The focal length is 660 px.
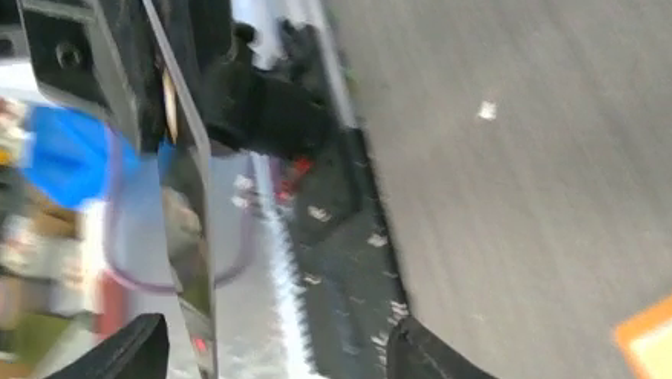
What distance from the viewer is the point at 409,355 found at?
0.394 feet

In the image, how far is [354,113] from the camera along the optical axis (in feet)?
1.750

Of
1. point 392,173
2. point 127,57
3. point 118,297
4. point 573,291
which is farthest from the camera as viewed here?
point 118,297

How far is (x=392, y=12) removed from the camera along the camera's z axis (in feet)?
1.717

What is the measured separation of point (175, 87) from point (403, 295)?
34.6 centimetres

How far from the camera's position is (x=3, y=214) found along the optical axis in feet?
12.097

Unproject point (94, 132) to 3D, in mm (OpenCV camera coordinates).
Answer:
(-321, -76, 865)

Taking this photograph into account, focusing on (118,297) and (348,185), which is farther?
(118,297)

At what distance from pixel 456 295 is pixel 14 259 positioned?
3034 mm

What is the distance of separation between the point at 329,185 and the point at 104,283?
1.451 feet

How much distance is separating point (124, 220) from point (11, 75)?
0.447 meters

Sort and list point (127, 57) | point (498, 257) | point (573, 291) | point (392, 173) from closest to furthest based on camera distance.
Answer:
point (127, 57) → point (573, 291) → point (498, 257) → point (392, 173)

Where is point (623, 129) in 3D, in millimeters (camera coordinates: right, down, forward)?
(146, -30, 353)

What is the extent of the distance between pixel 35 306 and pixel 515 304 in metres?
2.872

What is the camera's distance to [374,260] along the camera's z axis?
47.4 cm

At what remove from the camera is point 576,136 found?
0.373 m

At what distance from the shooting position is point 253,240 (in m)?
0.606

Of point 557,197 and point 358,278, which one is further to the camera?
point 358,278

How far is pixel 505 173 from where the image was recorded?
404 mm

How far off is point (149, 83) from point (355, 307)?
1.215ft

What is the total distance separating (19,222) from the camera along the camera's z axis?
304.7 centimetres

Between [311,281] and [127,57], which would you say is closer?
[127,57]

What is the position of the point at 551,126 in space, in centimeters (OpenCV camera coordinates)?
(12.1, -3.5, 38.8)
